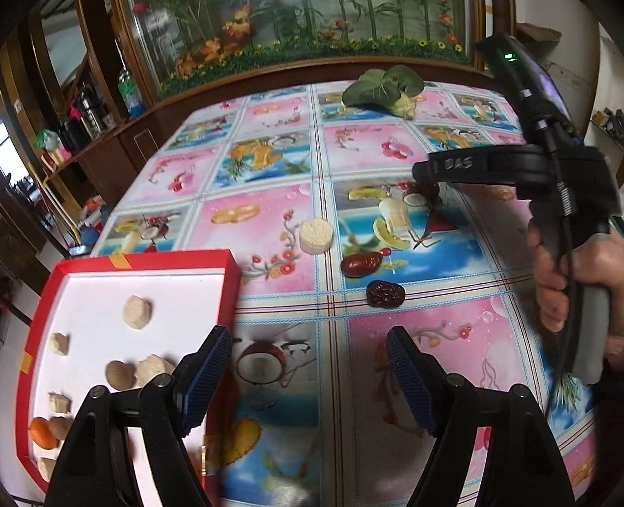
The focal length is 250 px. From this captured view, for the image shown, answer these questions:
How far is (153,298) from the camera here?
7.29 inches

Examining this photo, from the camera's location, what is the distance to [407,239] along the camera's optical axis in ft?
0.660

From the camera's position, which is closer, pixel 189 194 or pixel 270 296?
pixel 270 296

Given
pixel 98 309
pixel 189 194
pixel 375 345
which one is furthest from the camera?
pixel 189 194

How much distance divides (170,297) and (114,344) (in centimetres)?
7.2

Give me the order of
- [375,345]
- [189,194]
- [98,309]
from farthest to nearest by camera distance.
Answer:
[189,194], [98,309], [375,345]

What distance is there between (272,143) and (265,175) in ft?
0.293

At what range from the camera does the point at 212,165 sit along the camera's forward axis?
326 millimetres

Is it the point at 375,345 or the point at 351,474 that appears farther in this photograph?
the point at 375,345

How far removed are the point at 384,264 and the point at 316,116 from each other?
12.68 inches

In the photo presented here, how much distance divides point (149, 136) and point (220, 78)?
0.511m

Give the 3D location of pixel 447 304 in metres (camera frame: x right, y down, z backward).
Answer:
(0.097, 0.036, -0.160)

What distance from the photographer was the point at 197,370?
0.077 m

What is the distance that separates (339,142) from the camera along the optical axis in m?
0.316

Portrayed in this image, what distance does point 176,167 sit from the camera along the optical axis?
0.340 metres

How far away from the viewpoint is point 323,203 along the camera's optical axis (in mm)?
240

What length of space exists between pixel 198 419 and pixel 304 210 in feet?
0.656

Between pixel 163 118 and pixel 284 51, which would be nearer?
pixel 284 51

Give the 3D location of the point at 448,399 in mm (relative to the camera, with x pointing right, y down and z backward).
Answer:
(45, 47, -63)

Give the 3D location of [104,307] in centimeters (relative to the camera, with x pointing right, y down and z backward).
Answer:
(-20.4, 5.1, -18.1)

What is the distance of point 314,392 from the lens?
0.137 metres

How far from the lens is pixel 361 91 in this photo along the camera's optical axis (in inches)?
14.17

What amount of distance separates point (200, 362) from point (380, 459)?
11.4 cm
